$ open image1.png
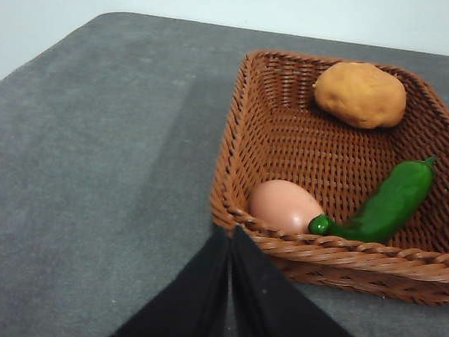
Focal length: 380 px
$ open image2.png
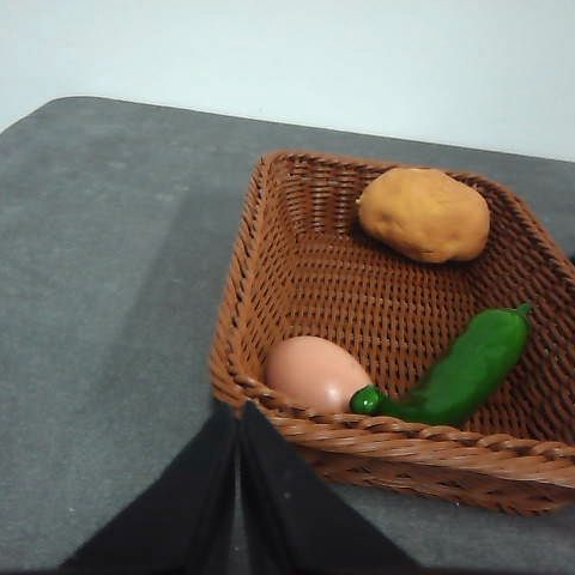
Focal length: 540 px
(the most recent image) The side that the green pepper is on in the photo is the right.
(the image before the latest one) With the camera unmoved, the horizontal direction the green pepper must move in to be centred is left.
